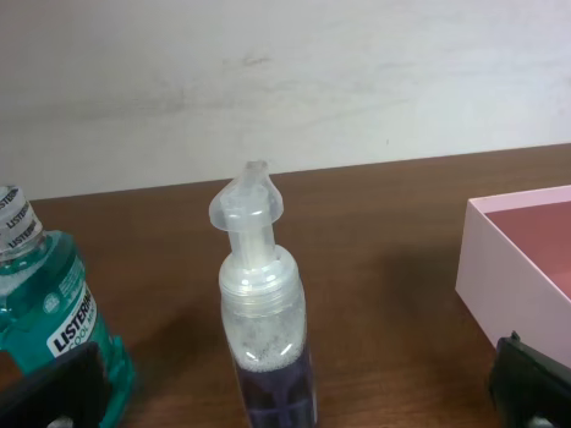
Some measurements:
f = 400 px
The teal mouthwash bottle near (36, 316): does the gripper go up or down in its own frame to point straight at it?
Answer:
down
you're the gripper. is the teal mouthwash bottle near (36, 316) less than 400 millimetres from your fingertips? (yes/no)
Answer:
yes
